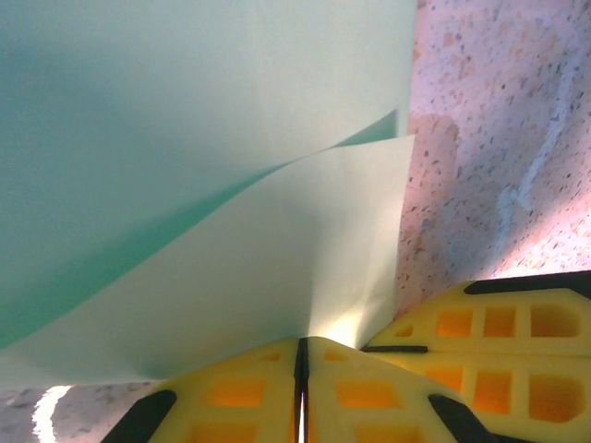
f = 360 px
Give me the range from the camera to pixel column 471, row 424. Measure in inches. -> The camera is 2.1 inches from pixel column 471, row 424.
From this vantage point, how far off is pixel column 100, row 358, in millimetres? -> Around 61 millimetres.
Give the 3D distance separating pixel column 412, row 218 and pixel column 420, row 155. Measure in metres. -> About 0.018 metres, straight-line.
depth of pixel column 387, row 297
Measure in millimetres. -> Its depth is about 104 millimetres.
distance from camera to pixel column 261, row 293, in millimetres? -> 74 millimetres from the camera.
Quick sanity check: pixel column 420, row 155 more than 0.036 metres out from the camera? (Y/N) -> Y
